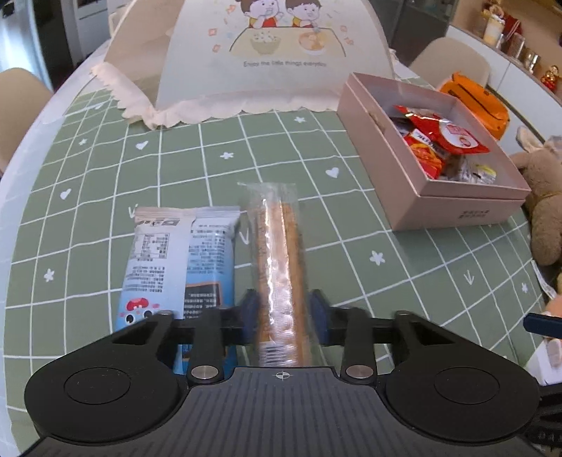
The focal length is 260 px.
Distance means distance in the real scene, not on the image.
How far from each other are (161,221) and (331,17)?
367 millimetres

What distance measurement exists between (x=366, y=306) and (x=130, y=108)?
384 mm

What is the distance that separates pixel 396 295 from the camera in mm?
195

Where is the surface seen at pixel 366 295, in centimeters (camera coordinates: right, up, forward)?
(6.6, -4.9, 19.3)

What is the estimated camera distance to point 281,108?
1.051 feet

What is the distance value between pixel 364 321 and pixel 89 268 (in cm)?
21.3

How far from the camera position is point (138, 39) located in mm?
404

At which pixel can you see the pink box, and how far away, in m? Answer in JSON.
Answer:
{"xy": [436, 196], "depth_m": 0.191}

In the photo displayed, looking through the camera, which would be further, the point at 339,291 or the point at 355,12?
the point at 355,12

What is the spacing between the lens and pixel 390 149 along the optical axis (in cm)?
22.0

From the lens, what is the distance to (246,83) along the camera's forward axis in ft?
1.005

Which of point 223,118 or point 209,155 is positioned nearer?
point 209,155

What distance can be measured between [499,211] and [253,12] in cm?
40.4

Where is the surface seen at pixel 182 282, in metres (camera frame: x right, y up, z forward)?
(-0.067, -0.035, 0.168)

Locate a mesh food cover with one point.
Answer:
(274, 52)

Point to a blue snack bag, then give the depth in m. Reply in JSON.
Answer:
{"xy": [175, 260], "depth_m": 0.177}

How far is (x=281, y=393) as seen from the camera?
54mm

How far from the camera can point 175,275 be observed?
0.171 metres

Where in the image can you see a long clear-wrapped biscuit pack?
(277, 253)

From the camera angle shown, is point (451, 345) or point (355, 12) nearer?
point (451, 345)

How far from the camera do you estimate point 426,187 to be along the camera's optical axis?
0.598 ft
